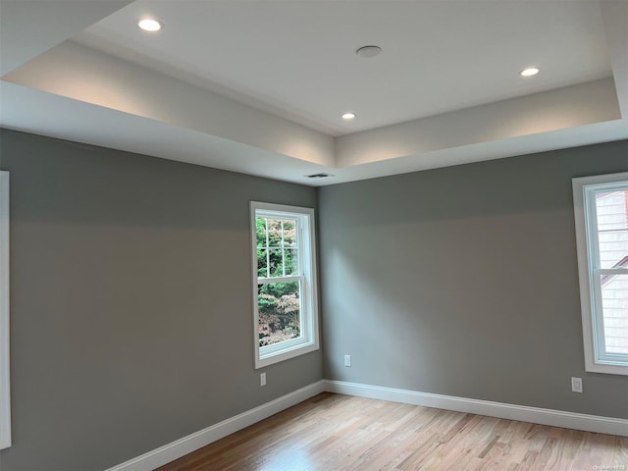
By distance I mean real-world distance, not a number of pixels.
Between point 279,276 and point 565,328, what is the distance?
8.85 ft

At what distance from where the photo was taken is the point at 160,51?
2.39 m

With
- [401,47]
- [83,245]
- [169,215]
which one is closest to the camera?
[401,47]

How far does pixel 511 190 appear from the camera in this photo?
13.0 ft

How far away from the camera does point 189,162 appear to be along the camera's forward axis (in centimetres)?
366

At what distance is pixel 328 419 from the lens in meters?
4.10

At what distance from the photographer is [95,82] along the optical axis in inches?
91.5

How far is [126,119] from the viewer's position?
8.36 feet

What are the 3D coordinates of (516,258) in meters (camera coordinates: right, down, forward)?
(1.81, 0.21, 3.92)

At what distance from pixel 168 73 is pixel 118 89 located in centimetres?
37

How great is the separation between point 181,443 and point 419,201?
10.0 ft

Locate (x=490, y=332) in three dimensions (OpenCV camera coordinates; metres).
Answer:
(1.62, 0.89, 4.04)

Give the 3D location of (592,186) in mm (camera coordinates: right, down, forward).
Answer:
(2284, -399, 3607)

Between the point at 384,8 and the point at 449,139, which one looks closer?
the point at 384,8

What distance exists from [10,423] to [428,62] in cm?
321

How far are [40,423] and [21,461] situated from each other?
21 cm

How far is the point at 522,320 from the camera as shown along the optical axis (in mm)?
3879

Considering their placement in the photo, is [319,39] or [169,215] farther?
[169,215]

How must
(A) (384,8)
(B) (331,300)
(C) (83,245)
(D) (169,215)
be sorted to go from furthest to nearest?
(B) (331,300), (D) (169,215), (C) (83,245), (A) (384,8)

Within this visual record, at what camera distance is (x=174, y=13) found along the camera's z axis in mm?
2018

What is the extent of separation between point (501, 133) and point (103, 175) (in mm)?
2959

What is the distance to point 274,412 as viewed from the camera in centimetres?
429

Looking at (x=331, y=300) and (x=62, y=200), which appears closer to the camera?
(x=62, y=200)
